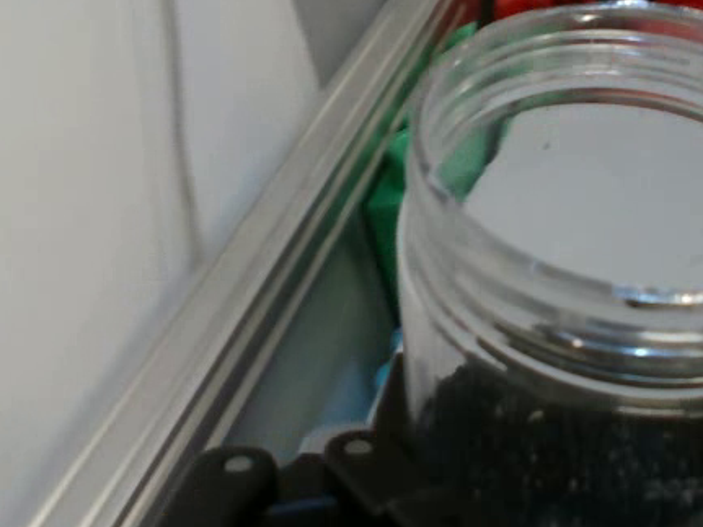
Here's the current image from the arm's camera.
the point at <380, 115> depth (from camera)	88.0 cm
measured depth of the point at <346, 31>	96.5 cm
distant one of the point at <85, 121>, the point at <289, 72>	the point at <289, 72>
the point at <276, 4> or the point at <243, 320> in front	the point at <243, 320>
